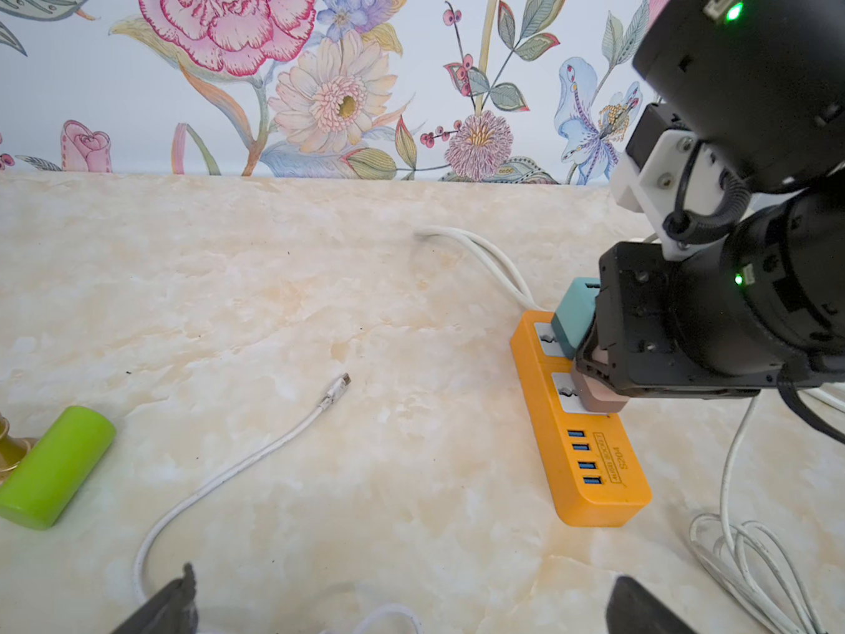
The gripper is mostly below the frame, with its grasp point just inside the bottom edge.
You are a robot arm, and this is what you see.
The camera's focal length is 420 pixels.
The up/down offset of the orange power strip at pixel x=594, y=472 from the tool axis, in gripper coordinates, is 0.08m down.
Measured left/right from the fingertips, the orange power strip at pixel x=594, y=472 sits 0.12m to the right.
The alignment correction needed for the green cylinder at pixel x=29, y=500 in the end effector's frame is 0.18m to the left and 0.06m down.
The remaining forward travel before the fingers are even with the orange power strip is 0.14m.
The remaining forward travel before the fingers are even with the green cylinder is 0.09m.
